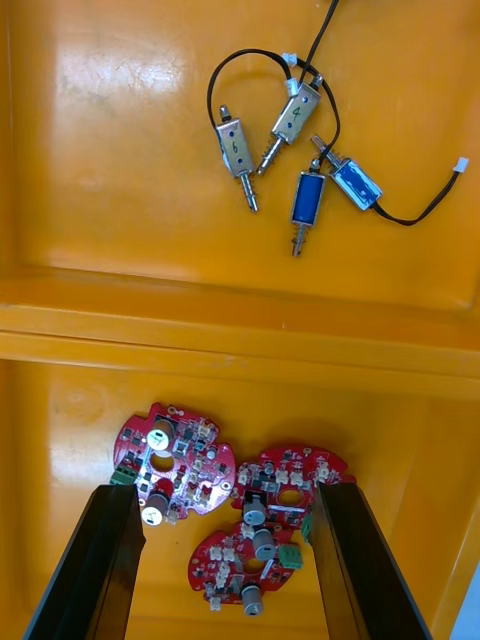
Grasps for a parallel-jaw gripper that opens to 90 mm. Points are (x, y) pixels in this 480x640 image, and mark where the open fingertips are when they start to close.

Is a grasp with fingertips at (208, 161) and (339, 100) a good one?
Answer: Yes

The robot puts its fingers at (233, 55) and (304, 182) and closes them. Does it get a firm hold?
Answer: No

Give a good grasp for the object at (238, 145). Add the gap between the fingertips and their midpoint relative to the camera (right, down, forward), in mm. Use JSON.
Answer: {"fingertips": [[207, 147], [335, 103]], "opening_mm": 78, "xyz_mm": [23, -107, 228]}

